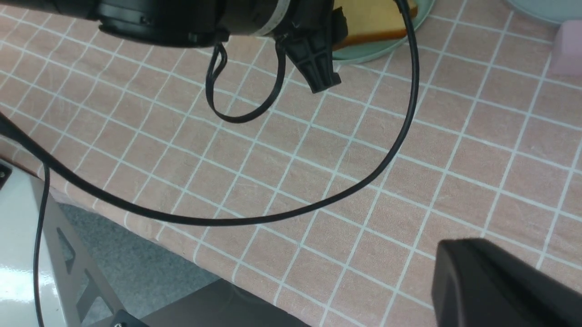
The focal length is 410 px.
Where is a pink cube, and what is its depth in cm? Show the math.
Pixel: (566, 53)
Edge pixels: (565, 22), (565, 74)
Size in pixels = 74 - 22 = 52 px
Actual size ~ 4.6 cm
Distance = focal length * actual size / size in pixels = 410 * 4.6 / 52 = 36.3 cm
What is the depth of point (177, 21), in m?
0.188
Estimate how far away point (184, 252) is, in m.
0.425
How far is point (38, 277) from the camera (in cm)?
50.4
